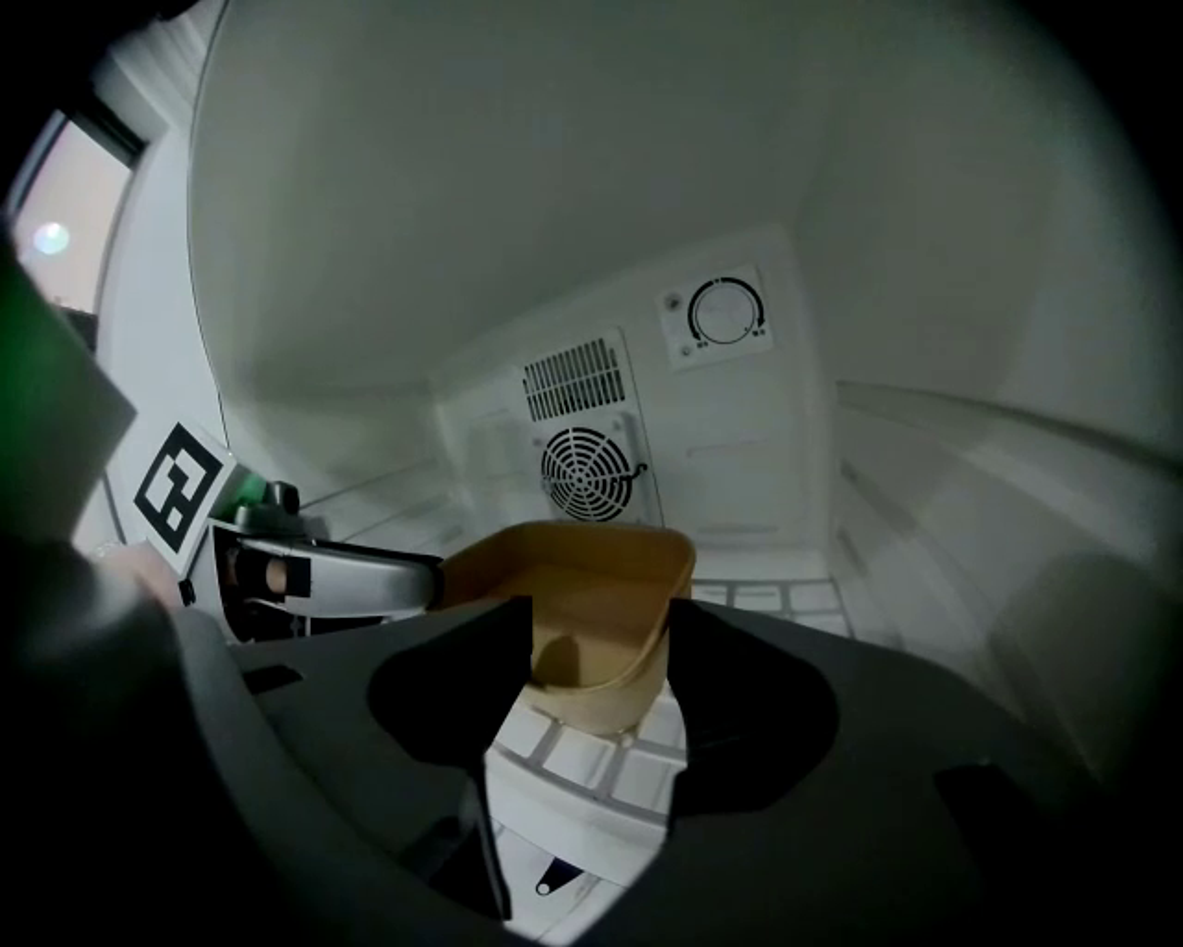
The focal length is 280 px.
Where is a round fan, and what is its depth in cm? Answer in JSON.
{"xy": [588, 478], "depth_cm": 21.3}
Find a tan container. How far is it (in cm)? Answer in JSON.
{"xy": [601, 583], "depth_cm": 15.3}
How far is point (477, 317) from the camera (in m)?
0.195
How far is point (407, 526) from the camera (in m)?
0.248
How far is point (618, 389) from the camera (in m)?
0.196
